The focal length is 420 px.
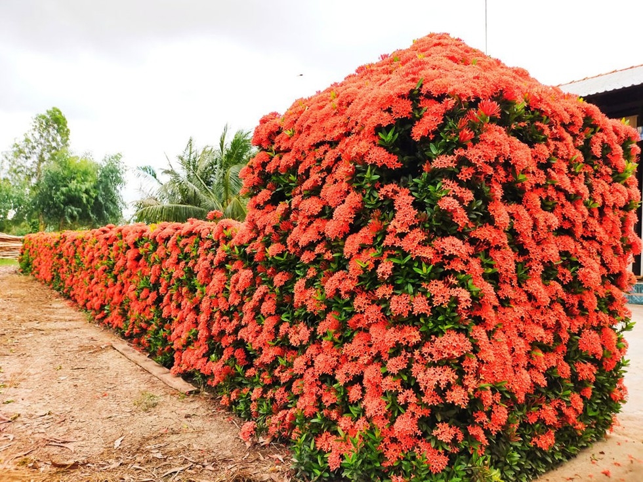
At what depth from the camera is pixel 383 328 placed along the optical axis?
2.48 m

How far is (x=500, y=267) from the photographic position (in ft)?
8.22

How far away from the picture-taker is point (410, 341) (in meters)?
2.33

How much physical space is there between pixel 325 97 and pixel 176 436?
9.97 ft

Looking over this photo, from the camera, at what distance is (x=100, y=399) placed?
174 inches

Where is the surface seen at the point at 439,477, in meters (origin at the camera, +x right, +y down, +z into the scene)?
(0.64, 1.29, 2.29)

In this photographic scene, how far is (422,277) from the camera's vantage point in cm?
236

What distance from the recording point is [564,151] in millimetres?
2969

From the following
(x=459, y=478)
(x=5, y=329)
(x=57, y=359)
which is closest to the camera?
(x=459, y=478)

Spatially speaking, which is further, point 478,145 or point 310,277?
point 310,277

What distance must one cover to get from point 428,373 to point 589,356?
1757 mm

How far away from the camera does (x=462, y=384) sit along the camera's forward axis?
2.31 meters

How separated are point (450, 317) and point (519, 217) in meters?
0.81

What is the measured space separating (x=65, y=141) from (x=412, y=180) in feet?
148

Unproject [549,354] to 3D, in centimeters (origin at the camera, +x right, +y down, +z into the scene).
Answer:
(157, 78, 291)

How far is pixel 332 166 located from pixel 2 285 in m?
13.6

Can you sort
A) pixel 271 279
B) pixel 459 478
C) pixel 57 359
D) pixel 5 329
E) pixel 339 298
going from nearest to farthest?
1. pixel 459 478
2. pixel 339 298
3. pixel 271 279
4. pixel 57 359
5. pixel 5 329

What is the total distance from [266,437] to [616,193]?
3502 millimetres

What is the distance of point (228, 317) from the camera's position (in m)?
4.09

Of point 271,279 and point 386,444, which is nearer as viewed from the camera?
point 386,444

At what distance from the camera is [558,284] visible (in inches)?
115

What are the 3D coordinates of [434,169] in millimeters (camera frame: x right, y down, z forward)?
(637, -405, 2387)

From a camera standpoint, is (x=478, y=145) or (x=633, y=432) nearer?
(x=478, y=145)
